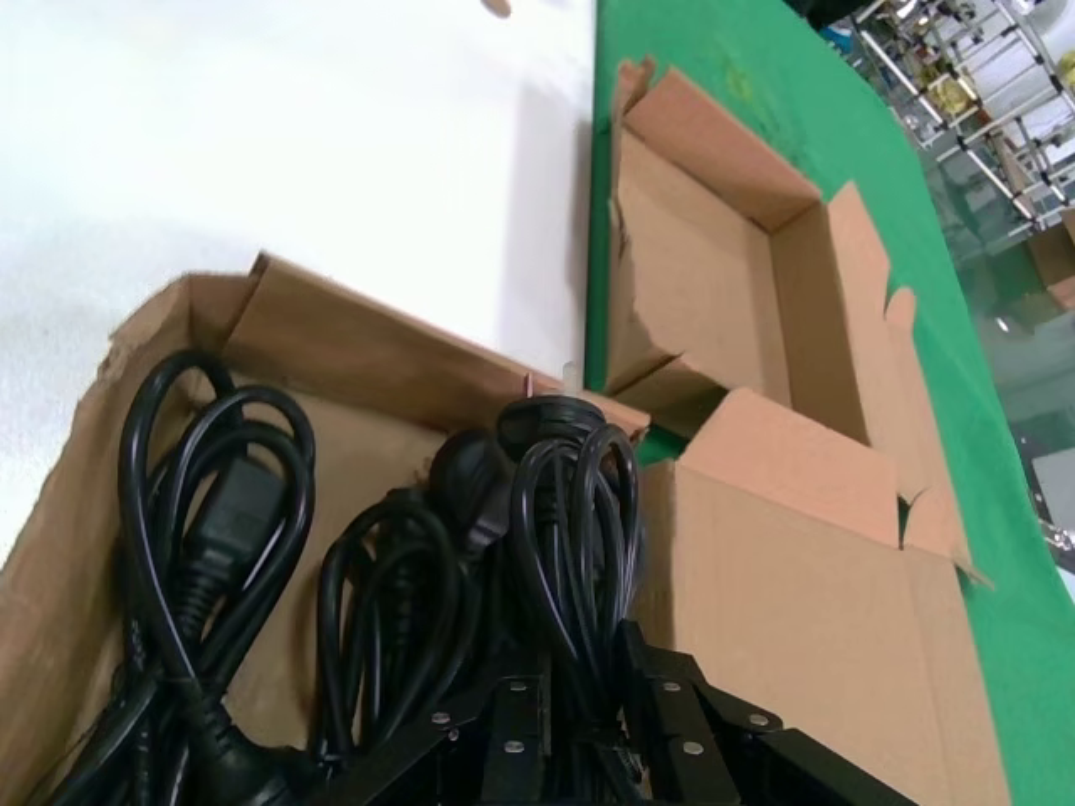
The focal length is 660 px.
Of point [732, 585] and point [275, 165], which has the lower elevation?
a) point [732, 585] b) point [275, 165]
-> b
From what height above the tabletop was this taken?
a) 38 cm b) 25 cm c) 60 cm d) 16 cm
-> b
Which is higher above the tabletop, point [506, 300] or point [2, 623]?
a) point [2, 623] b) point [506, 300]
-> a
